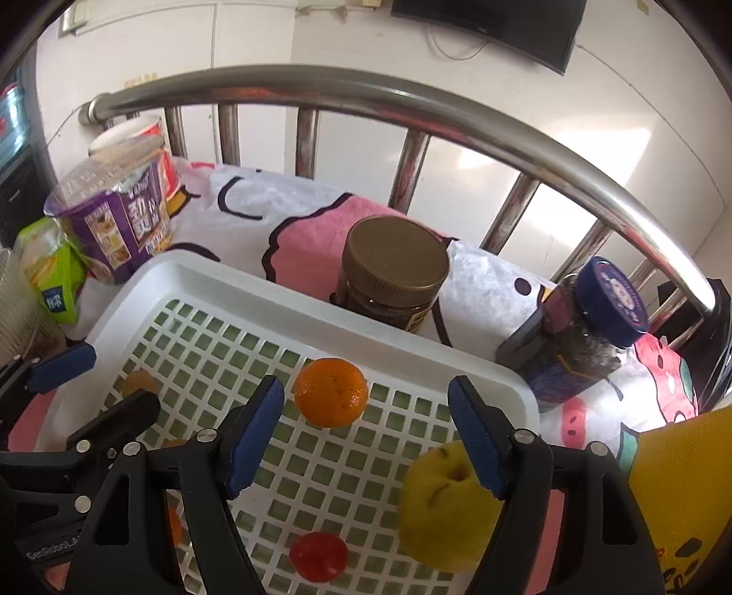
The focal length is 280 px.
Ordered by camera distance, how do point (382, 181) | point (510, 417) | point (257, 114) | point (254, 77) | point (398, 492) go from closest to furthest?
point (398, 492)
point (510, 417)
point (254, 77)
point (257, 114)
point (382, 181)

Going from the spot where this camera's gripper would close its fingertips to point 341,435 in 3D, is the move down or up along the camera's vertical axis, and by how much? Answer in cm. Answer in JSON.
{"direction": "down", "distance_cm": 4.0}

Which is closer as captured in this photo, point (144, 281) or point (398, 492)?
point (398, 492)

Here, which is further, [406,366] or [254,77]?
[254,77]

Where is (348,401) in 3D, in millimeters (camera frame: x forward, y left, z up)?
(141, 8, -50)

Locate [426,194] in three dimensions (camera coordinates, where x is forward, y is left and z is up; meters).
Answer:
(1.378, -0.327, 0.590)

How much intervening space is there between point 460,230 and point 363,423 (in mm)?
1498

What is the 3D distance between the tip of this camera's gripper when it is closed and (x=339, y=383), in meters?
0.019

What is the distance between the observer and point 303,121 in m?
0.295

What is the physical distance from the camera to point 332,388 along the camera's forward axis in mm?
141

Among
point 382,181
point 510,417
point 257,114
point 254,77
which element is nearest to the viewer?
point 510,417

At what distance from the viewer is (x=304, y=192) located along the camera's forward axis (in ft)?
0.993

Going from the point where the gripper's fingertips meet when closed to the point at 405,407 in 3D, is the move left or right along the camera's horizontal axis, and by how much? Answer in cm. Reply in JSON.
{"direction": "right", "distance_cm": 2.6}

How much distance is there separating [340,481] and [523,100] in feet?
4.554

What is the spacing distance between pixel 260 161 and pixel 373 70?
0.723 meters

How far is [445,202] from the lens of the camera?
1.369 meters

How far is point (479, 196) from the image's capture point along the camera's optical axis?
1270 millimetres

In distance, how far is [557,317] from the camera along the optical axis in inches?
5.79

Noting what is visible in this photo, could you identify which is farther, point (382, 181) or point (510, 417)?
point (382, 181)

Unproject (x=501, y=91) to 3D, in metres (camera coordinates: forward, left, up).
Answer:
(0.835, -0.589, 0.918)

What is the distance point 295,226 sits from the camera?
0.269 m

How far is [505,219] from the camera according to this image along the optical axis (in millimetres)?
319

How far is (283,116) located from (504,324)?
1.493 m

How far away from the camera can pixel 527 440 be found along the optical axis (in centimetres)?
6.7

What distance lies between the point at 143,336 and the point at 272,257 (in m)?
0.133

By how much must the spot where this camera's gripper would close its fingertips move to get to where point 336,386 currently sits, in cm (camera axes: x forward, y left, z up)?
(1.2, 1.5, -0.5)

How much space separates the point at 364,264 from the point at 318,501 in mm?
141
